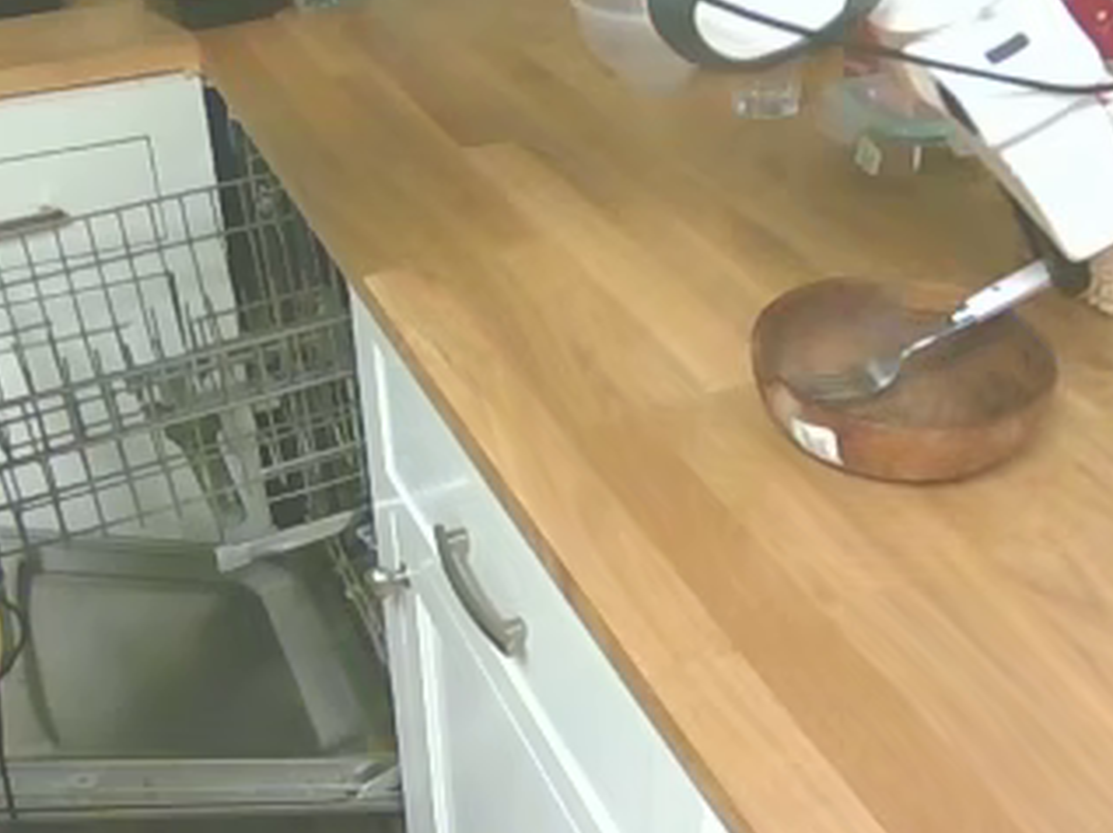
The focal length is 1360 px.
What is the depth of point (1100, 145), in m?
0.62
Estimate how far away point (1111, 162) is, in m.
0.63
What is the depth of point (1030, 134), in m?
0.63
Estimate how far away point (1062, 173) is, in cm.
62.9
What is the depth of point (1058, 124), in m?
0.63
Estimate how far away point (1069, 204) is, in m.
0.64
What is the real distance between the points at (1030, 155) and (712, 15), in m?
0.16
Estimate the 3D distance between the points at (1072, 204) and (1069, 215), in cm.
0.5
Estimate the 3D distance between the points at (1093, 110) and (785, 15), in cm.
14.8
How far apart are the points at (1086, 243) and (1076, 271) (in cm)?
13.3
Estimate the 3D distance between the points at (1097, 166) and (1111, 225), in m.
0.03
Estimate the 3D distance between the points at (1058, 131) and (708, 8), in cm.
17.1
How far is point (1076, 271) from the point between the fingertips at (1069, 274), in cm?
1.4
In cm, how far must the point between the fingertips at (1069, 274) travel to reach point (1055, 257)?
3.4
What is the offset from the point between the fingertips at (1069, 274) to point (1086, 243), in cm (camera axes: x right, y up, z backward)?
-3.9, 1.1, 14.2
